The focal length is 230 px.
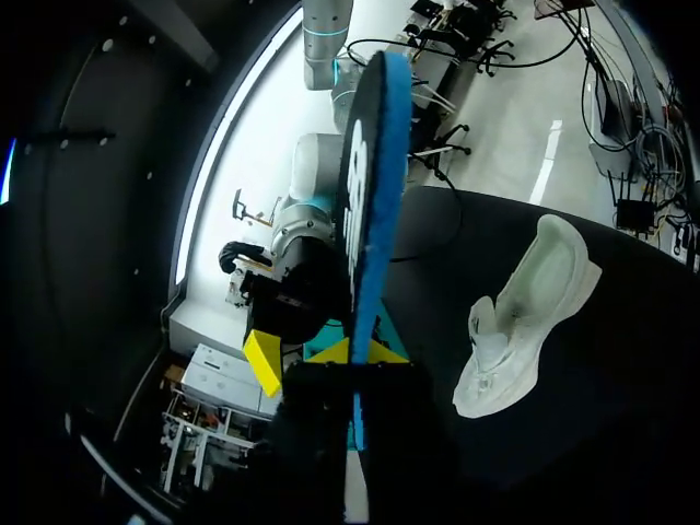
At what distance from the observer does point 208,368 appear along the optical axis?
2.541 metres

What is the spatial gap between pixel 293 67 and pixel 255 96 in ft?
2.245

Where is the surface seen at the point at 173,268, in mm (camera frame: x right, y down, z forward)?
(-2709, 168, 2649)

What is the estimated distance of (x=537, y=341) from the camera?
0.586ft

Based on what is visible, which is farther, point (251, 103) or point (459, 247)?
point (251, 103)

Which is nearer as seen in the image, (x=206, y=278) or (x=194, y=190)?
(x=194, y=190)

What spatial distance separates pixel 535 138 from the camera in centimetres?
105.4

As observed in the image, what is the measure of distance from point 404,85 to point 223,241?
11.901 ft

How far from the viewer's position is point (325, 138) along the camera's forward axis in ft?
1.015

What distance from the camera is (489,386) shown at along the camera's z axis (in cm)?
20.6

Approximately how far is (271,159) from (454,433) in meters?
3.256

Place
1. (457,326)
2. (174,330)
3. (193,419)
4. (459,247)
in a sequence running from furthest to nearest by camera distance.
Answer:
(174,330), (193,419), (459,247), (457,326)

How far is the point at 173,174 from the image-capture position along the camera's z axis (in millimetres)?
2236

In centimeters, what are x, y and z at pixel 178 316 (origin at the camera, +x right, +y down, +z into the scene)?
(-284.2, 95.8, 282.3)

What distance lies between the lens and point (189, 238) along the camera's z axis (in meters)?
2.688

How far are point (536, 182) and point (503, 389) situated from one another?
1.367m

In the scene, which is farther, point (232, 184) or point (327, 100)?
point (232, 184)

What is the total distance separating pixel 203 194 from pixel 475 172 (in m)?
3.429

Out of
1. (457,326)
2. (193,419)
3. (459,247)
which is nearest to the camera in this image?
(457,326)

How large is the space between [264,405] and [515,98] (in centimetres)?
450.0

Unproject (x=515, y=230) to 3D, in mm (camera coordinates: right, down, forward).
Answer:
(286, -48, 338)

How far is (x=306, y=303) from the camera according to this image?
0.212m

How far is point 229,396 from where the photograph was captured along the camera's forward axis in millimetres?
2336
